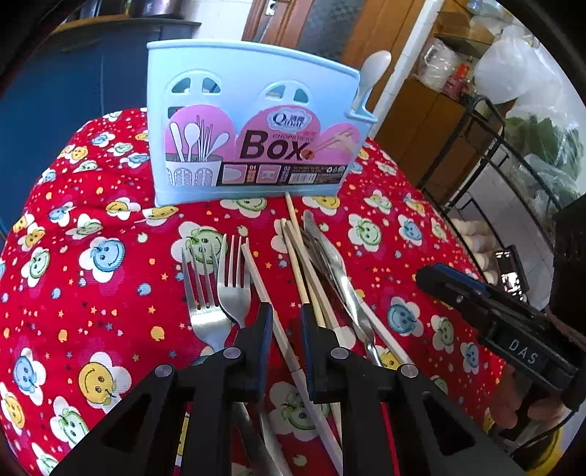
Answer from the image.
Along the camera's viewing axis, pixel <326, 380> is 6.7 cm out.
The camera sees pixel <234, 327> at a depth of 13.1 cm.
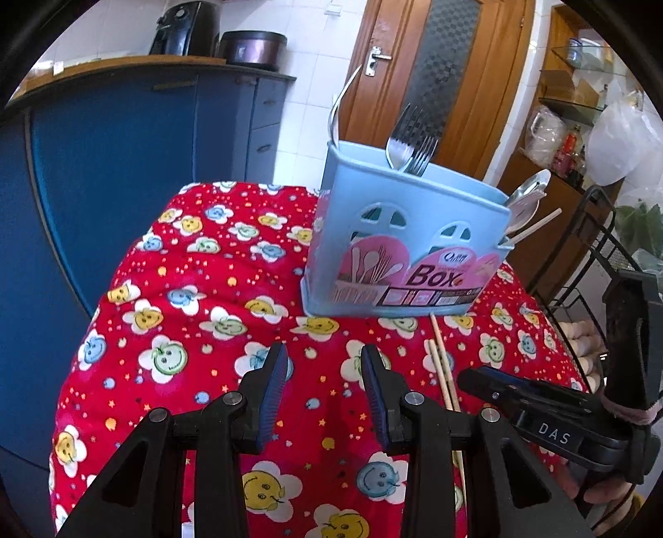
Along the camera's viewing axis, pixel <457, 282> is 21.1 cm out.
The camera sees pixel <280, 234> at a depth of 31.0 cm.
